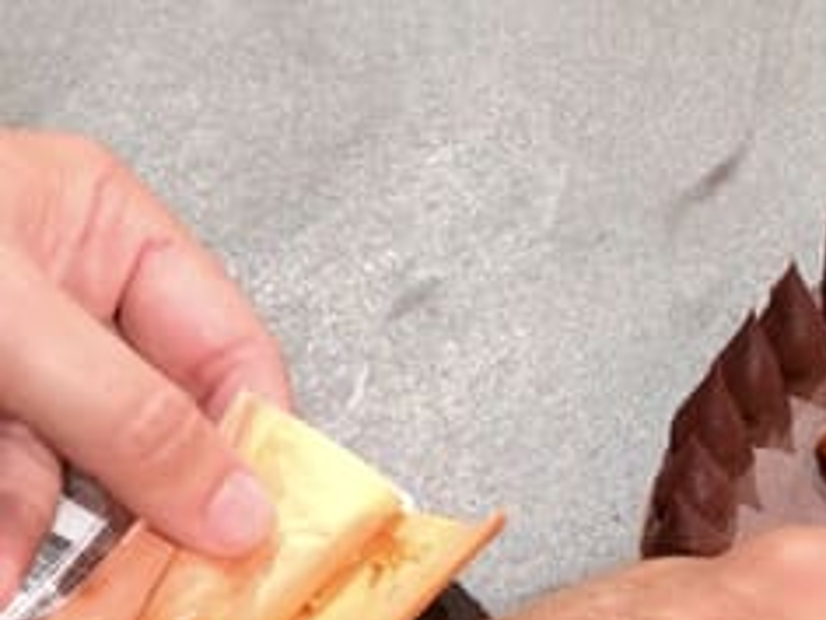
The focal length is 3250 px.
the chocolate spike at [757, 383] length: 3 cm
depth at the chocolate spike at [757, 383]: 73 cm
